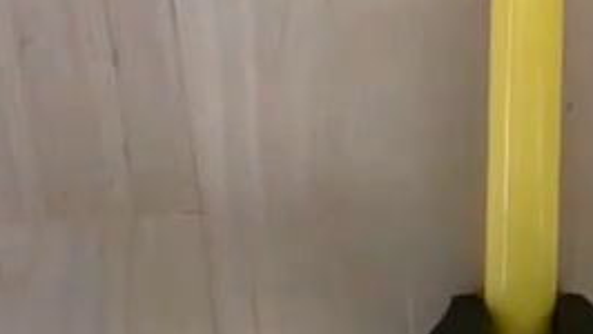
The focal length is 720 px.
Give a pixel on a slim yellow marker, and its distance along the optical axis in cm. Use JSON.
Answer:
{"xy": [525, 65], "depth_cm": 9.2}

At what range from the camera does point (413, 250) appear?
106 millimetres

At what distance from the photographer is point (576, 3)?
0.316ft

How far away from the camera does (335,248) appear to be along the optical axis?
108mm

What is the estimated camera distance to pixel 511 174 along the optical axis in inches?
3.71

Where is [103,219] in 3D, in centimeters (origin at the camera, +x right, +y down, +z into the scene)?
(-2.8, 0.8, 11.3)

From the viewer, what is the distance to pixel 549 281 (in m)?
0.095

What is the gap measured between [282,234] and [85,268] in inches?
1.18

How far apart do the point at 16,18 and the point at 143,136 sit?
0.023 meters

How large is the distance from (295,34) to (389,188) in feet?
0.084

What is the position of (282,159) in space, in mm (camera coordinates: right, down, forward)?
(-2, -1, 107)

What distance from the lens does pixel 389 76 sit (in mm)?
103

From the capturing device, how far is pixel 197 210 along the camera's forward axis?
11.1 centimetres

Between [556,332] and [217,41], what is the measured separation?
0.200 feet

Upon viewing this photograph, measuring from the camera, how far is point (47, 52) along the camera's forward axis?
0.363 feet
